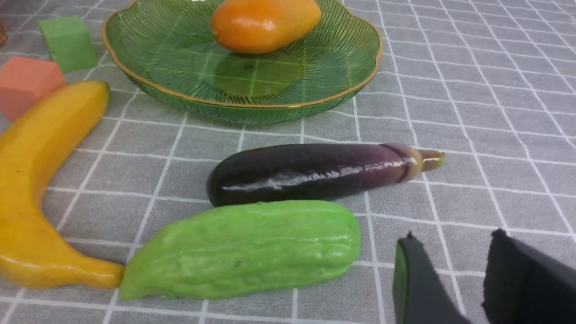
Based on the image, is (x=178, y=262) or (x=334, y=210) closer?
(x=178, y=262)

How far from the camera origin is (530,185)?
12.46 inches

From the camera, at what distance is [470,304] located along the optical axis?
9.28 inches

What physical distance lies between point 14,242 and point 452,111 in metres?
0.348

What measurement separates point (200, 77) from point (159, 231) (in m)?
0.212

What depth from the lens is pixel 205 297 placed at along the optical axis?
0.682 ft

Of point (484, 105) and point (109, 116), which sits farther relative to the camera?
point (484, 105)

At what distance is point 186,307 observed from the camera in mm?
218

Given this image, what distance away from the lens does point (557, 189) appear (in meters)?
0.316

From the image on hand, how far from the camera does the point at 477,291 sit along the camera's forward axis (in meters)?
0.243

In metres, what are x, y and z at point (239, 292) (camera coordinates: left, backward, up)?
(0.029, -0.210, -0.063)

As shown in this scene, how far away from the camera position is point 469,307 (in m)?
0.235

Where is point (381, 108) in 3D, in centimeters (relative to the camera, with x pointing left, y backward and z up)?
(-7.8, -37.5, 5.6)

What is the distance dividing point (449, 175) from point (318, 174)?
0.396 feet

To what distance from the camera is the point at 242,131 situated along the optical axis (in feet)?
1.086

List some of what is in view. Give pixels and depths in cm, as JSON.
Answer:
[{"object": "light green gourd", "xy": [243, 247], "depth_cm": 19.8}]

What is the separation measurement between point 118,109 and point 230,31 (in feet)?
0.406

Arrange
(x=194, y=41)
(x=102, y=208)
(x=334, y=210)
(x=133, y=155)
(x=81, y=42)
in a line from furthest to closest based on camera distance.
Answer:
(x=194, y=41) > (x=81, y=42) > (x=133, y=155) > (x=102, y=208) > (x=334, y=210)
